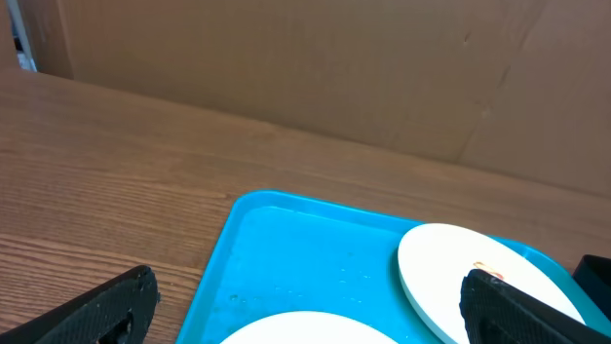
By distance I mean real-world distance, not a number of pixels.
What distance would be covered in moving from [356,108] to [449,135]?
0.638 feet

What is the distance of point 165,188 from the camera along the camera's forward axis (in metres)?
0.38

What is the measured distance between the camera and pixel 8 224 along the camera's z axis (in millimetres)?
288

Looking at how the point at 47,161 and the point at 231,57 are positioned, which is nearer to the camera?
the point at 47,161

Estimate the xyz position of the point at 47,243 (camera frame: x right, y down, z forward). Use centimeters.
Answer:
(-22.8, 6.3, 27.9)

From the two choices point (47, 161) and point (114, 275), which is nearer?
point (114, 275)

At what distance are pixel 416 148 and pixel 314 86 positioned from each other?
0.790 ft

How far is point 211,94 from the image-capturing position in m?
0.60

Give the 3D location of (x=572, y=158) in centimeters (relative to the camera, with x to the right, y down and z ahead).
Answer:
(54.2, -2.8, 62.8)

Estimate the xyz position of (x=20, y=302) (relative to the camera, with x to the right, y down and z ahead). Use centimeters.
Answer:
(-20.8, 9.6, 23.3)

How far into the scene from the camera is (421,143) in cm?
62.7

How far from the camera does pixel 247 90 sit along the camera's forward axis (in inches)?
23.46

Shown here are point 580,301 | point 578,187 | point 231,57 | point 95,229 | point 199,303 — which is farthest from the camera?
point 578,187

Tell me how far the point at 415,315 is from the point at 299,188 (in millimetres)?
215

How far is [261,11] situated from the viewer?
521 millimetres

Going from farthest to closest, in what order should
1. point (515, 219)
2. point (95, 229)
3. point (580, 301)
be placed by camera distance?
point (515, 219), point (580, 301), point (95, 229)

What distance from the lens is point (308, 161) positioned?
51.3cm

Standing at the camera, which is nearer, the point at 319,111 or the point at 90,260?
the point at 90,260

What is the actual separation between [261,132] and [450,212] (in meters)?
0.34

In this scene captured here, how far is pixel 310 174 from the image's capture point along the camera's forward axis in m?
0.48

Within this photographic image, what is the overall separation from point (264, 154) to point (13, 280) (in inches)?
12.70

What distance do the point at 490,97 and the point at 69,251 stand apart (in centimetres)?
65.4

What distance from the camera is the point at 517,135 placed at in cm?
60.9
